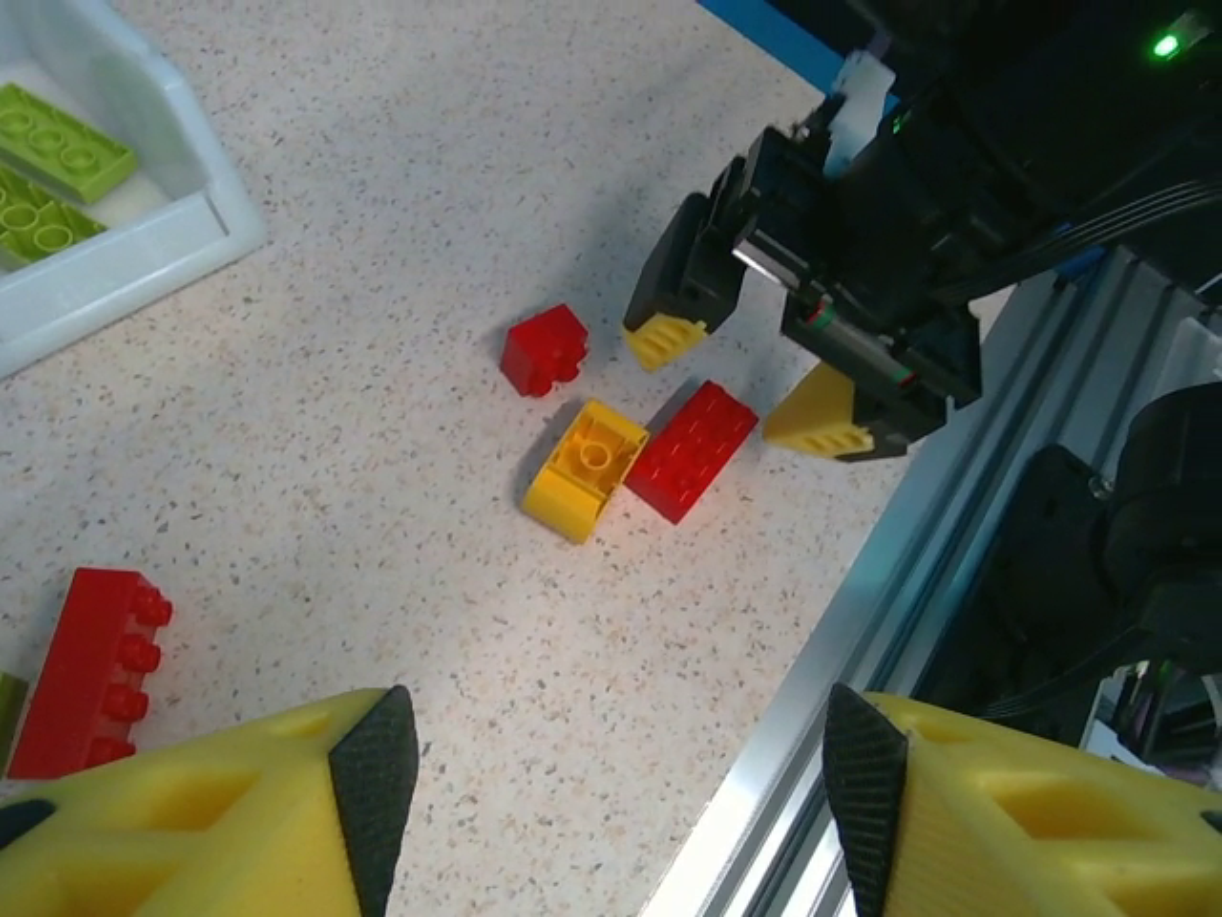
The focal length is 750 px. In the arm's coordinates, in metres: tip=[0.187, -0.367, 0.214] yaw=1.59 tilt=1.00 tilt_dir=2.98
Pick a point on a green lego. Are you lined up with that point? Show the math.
Green lego: at (48, 144)
Spot straight below the gripper: (468, 816)
Gap right in the picture ≈ -0.217 m
Gap up in the picture ≈ 0.264 m
Picture right, in the arm's axes = (cos(yaw), sin(yaw)) = (cos(1.59), sin(1.59)) = (-0.019, 1.000)
Picture up, in the arm's axes = (-sin(yaw), cos(yaw)) = (-1.000, -0.019)
Move = gap right * picture right + gap up * picture up = -0.217 * (-0.019, 1.000) + 0.264 * (-1.000, -0.019) = (-0.260, -0.222) m
Target = tip + move = (0.187, -0.367) + (-0.260, -0.222) = (-0.073, -0.589) m
Distance to move = sqrt((-0.260)^2 + (-0.222)^2) = 0.342 m
Lined up (within 0.02 m)? 0.342 >= 0.02, so no
